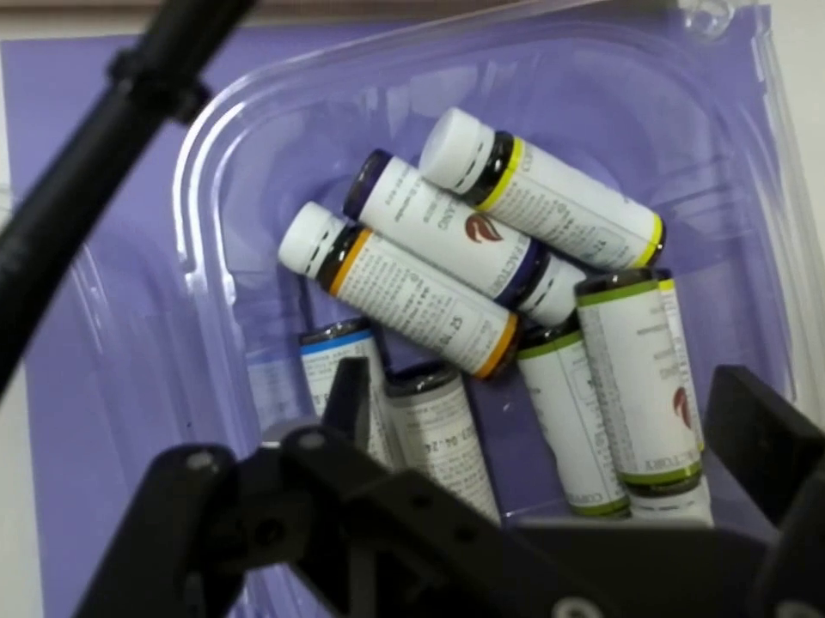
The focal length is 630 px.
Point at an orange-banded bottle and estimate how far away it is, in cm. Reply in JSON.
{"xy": [414, 299], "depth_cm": 18.6}
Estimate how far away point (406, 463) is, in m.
0.19
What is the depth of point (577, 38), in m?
0.22
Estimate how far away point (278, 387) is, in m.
0.21
